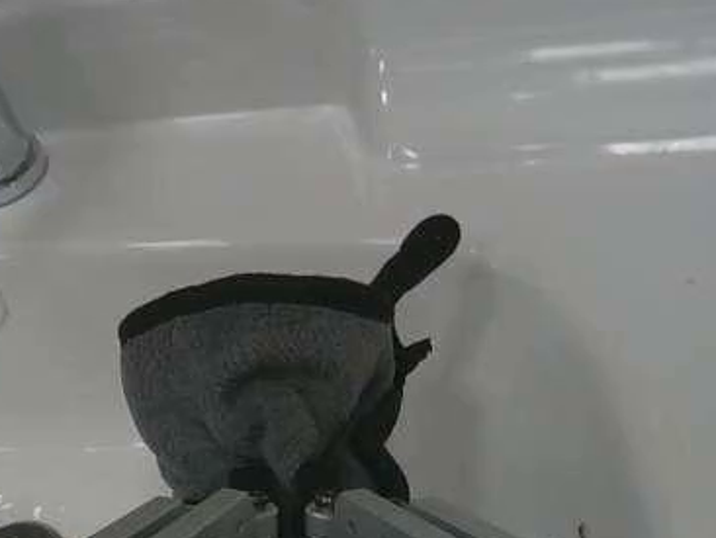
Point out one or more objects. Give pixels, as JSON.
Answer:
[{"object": "dark grey towel", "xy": [253, 388]}]

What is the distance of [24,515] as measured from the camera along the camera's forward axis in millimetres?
365

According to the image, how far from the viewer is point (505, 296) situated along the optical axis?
0.932 feet

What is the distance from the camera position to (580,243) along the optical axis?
0.292m

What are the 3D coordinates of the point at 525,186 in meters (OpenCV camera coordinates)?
(0.065, -0.032, 0.317)

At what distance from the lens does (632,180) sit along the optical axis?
0.312 meters

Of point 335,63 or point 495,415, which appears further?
point 335,63

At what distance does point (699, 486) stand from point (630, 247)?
9.5 cm

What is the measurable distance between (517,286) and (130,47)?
21.7cm

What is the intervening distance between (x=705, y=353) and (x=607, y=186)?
0.083 meters

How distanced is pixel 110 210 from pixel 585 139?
0.682 feet

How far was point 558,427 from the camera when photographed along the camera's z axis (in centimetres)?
24.4

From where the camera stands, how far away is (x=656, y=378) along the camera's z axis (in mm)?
246

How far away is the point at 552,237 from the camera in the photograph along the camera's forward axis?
11.67 inches

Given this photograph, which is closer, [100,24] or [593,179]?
[593,179]

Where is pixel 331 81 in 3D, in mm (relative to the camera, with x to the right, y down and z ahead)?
(-13, -88, 364)

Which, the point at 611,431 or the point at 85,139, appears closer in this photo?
the point at 611,431

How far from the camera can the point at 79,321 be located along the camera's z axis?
1.128 feet
